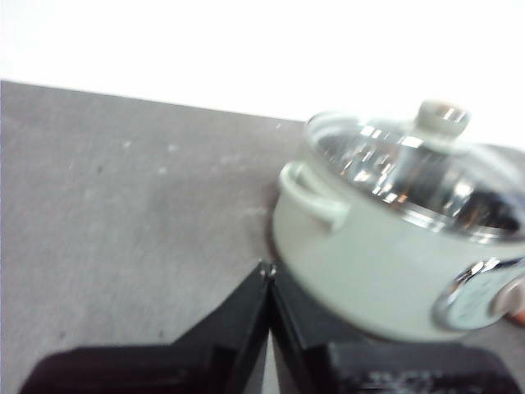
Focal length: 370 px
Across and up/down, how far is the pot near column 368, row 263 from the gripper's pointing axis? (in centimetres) The in-plane displacement from the gripper axis to the pot near column 368, row 263 amounts to 8.1 cm right and 8.4 cm down.
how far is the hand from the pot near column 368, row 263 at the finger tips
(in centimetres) Measured at the fingertips, my distance to the pot near column 368, row 263 is 19.0 cm.
